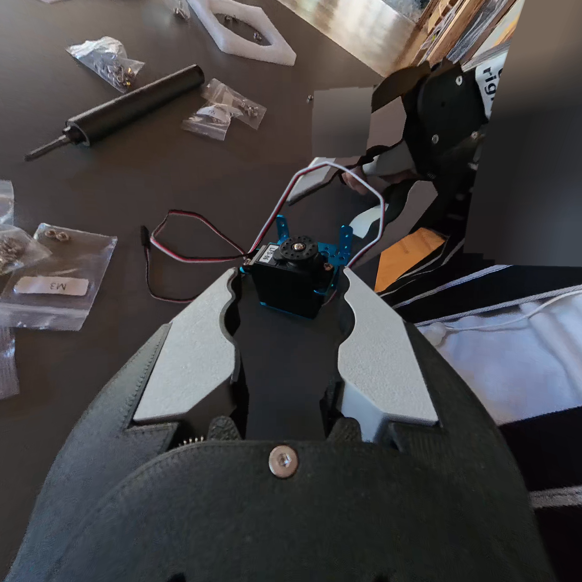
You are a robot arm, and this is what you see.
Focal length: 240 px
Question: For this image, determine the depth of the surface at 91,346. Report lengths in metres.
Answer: 0.127 metres

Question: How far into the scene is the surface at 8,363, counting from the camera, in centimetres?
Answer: 11.2 centimetres

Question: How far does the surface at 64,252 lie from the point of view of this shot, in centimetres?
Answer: 14.1 centimetres

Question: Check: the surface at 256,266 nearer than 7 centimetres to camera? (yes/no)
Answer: no

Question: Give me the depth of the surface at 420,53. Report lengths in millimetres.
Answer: 4265 millimetres

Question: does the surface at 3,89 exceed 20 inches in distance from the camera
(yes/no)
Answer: no

